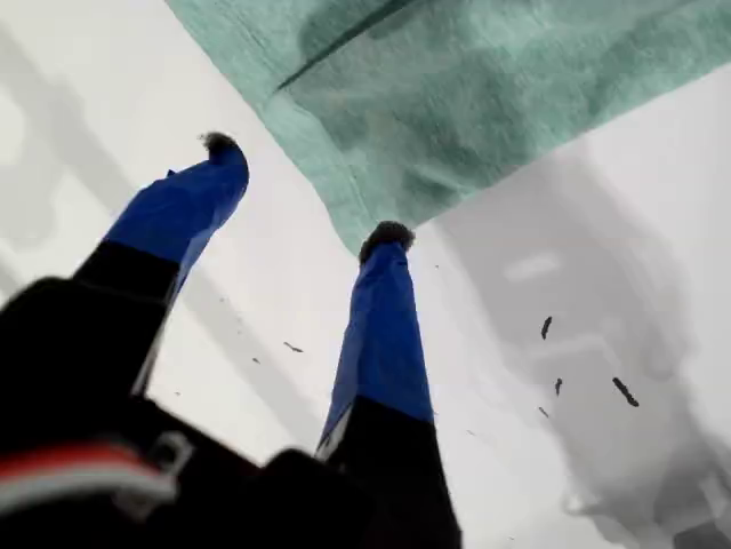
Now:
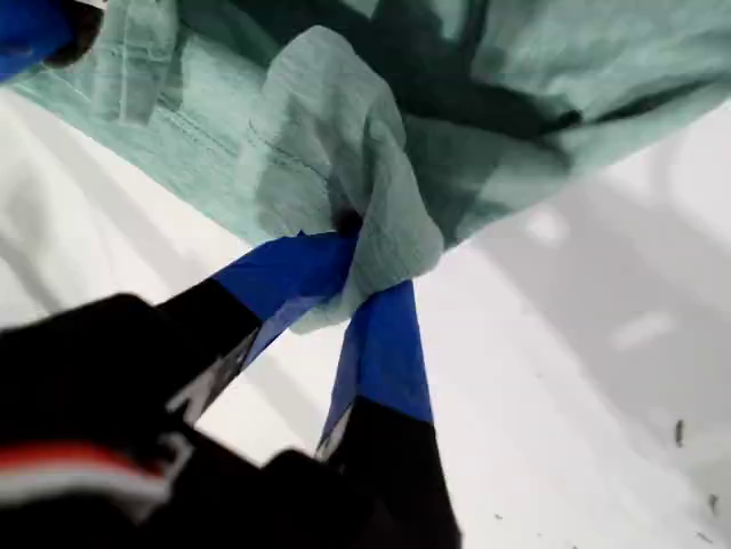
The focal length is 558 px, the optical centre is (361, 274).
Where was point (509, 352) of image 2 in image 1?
[439, 239]
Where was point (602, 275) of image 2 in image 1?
[553, 176]
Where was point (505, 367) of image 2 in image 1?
[431, 253]
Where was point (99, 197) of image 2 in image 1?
out of view
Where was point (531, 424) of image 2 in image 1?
[443, 308]
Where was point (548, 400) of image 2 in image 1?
[465, 289]
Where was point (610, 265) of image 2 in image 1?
[563, 169]
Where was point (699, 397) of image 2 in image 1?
[604, 302]
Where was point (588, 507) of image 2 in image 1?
[476, 383]
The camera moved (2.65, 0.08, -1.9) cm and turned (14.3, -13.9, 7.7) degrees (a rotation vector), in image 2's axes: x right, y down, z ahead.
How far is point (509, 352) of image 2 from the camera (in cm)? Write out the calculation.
Match in image 1: (439, 239)
Lens distortion: small
With the camera's turn undone = (439, 239) rotated by (-14.3, 13.9, -7.7) degrees = (591, 361)
Parallax in x = 591 - 509 = 82 px
Pixels from centre = 591 - 361 = 230 px
Depth = (focal length × move right - pixels from centre × move ahead) / parallax = (558 × 2.65 - 230 × (-1.9)) / 82 = (1478.7 - (-437)) / 82 = 1915.7 / 82 = 23.4 cm
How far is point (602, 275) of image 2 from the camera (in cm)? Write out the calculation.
Match in image 1: (553, 176)
Lens distortion: small
With the camera's turn undone = (553, 176) rotated by (-14.3, 13.9, -7.7) degrees = (709, 276)
Parallax in x = 709 - 602 = 107 px
Pixels from centre = 709 - 361 = 348 px
Depth = (focal length × move right - pixels from centre × move ahead) / parallax = (558 × 2.65 - 348 × (-1.9)) / 107 = (1478.7 - (-661.2)) / 107 = 2139.9 / 107 = 20.0 cm
